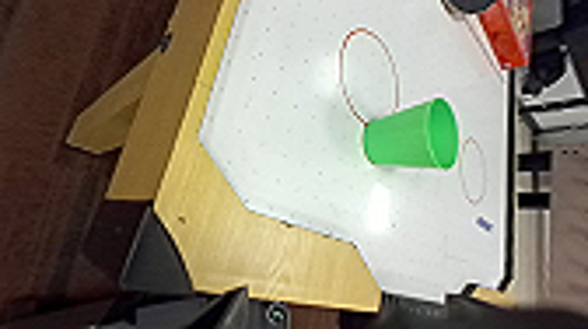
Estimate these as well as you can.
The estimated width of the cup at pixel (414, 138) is 5.8 cm.
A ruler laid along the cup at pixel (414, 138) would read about 10.3 cm.
